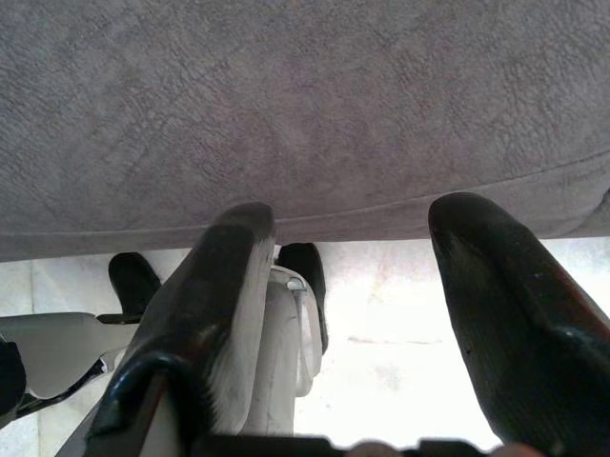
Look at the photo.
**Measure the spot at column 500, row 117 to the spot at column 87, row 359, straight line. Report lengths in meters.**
0.542 meters.

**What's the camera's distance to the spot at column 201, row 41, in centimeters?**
17.9 centimeters.

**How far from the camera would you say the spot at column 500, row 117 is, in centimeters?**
20.6 centimeters.

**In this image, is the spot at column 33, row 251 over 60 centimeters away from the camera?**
No.

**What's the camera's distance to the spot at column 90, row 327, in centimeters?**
50.7 centimeters.

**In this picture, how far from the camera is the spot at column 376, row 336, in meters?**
0.666 meters.

